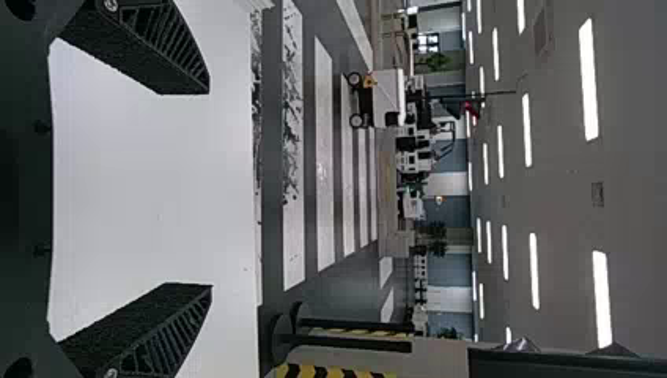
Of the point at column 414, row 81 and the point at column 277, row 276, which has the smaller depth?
The point at column 277, row 276.
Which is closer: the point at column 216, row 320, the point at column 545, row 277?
The point at column 216, row 320.
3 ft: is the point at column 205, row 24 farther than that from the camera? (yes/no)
No.
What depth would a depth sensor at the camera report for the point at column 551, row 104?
About 15.5 ft.
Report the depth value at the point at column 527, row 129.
About 18.9 ft.
